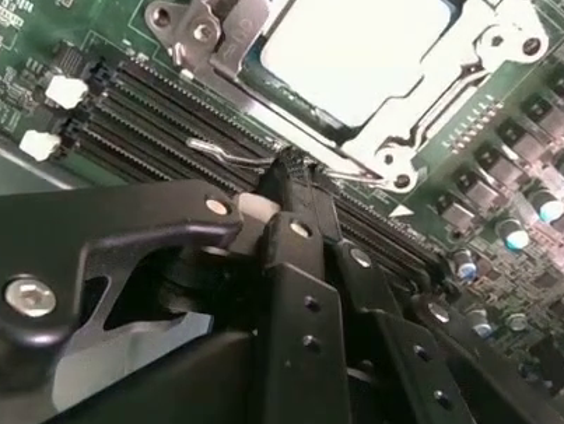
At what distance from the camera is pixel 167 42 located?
0.164 meters

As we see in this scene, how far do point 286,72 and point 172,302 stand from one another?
84mm

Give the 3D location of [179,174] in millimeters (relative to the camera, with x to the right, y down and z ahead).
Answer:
(-35, -13, 188)

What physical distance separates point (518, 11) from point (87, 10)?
0.124 meters

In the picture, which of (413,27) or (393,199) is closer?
(413,27)

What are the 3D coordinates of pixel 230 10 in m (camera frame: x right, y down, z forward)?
(-0.015, -0.057, 0.156)

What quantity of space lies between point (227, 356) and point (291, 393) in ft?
0.048

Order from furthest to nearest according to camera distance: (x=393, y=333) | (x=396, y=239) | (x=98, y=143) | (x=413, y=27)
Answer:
(x=396, y=239) > (x=98, y=143) > (x=413, y=27) > (x=393, y=333)

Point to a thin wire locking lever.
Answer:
(209, 146)

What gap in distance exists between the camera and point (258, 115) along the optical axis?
0.177 meters

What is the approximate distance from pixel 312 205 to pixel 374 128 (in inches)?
1.92

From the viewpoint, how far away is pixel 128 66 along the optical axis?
0.166m

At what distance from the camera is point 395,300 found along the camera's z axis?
113 mm

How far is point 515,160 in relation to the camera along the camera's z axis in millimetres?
186

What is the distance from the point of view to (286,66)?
162mm

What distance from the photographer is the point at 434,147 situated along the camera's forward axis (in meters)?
0.185

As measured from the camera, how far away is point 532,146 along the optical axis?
178 millimetres
